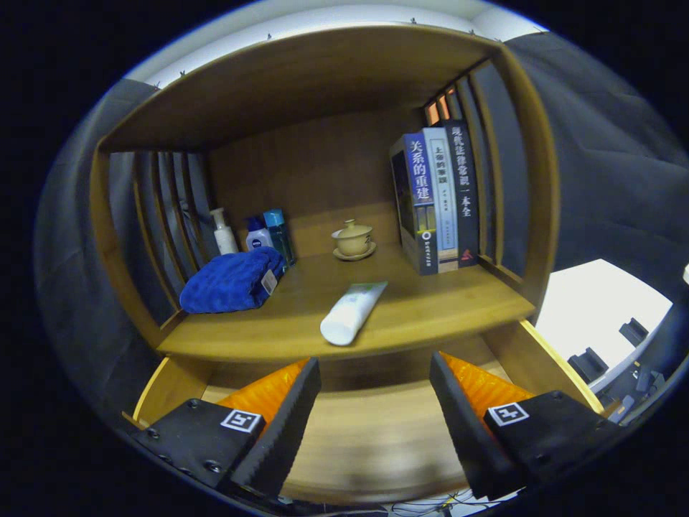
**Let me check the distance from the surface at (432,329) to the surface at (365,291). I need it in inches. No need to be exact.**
It's about 5 in.

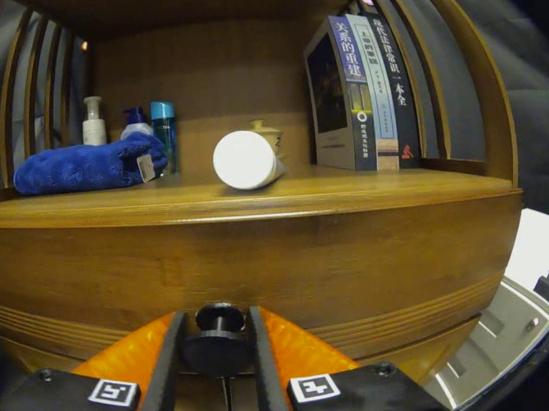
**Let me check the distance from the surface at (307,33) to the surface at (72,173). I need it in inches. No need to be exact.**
It's about 23 in.

